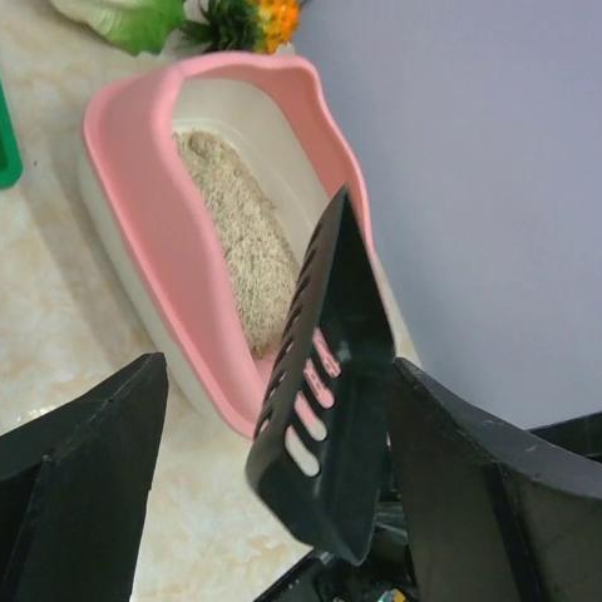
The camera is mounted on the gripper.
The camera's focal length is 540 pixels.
Looking at the gripper, is the black slotted scoop located at column 315, row 458 off to its left or its right?
right
From this vantage point, how far off is the black slotted scoop located at column 315, row 458 in mm? Digits only.
220
